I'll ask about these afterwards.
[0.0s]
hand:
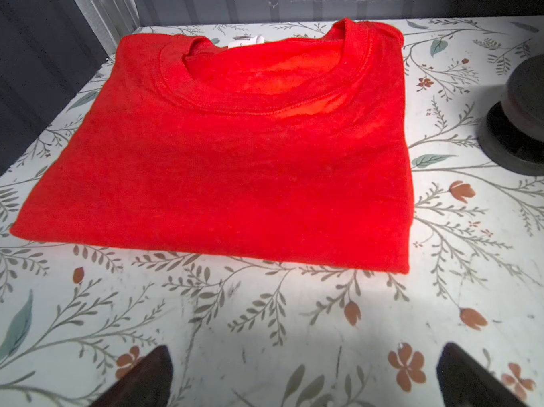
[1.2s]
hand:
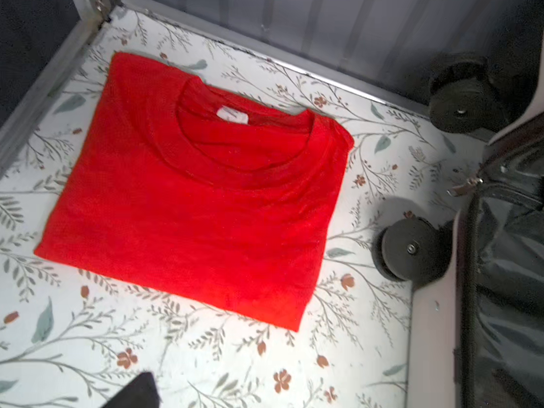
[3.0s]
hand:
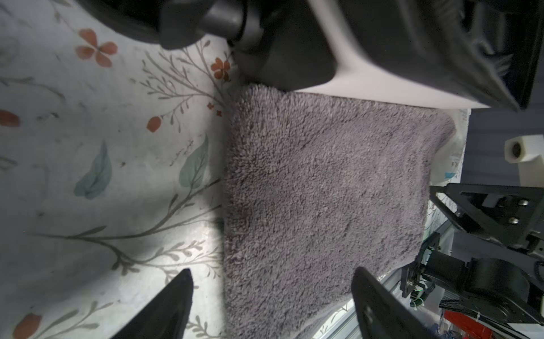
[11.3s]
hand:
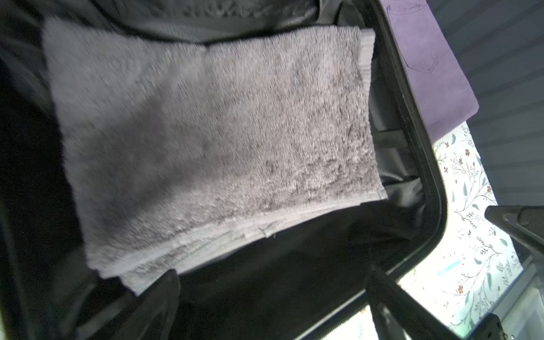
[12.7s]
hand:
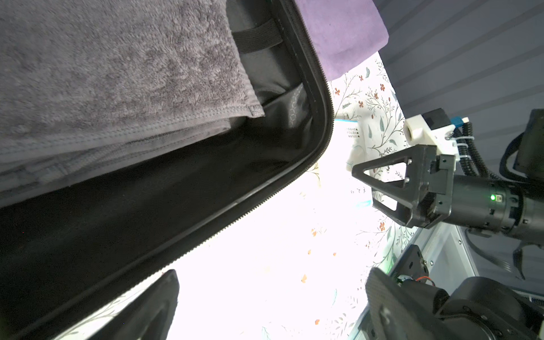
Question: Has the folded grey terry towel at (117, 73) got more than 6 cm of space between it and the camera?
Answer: Yes

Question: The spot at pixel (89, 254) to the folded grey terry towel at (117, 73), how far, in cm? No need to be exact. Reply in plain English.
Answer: I'd say 12 cm.

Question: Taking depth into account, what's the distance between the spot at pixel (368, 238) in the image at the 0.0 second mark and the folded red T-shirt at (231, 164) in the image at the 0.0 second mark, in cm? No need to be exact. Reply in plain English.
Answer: Best guess: 9 cm.

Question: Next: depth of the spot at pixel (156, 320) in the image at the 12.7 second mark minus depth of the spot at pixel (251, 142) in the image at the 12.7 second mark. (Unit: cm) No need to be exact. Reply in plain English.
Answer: About -14 cm.

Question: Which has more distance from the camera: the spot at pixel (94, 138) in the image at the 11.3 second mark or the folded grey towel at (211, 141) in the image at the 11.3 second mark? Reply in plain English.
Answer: Farther: the folded grey towel at (211, 141) in the image at the 11.3 second mark

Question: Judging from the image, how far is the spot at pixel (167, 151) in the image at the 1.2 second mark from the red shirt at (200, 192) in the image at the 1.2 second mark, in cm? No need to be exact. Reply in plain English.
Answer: About 5 cm.

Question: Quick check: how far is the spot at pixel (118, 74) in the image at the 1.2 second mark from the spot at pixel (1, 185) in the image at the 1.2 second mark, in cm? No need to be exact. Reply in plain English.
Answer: Straight line: 14 cm.

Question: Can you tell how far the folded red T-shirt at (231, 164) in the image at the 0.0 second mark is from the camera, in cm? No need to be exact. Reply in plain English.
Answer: Estimated at 18 cm.

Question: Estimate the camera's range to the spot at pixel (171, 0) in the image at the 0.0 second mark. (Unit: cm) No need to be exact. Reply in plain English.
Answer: That's 38 cm.

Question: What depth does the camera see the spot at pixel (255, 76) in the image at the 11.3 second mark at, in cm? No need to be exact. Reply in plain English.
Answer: 22 cm from the camera.

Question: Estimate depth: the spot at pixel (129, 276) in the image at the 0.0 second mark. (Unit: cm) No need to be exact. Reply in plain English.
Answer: Maybe 16 cm.

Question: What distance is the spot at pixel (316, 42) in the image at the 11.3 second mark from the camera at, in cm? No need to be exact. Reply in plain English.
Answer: I'd say 23 cm.

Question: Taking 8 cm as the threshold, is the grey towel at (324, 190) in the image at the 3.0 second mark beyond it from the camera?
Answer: Yes

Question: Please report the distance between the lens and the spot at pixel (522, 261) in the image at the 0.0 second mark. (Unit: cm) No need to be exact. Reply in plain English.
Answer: 13 cm, roughly.

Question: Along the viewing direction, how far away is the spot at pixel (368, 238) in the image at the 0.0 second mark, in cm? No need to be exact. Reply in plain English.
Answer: 14 cm.

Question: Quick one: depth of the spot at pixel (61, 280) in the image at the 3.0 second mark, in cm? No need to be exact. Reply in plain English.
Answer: 9 cm, roughly.

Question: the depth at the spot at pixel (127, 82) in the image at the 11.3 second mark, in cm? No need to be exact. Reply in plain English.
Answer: It's roughly 16 cm from the lens.

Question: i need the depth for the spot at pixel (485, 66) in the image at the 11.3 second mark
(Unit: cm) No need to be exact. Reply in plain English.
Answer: It's about 45 cm away.

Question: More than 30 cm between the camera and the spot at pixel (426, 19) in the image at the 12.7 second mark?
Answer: Yes

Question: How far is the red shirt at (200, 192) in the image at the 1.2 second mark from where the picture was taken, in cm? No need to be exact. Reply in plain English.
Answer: Depth: 33 cm.

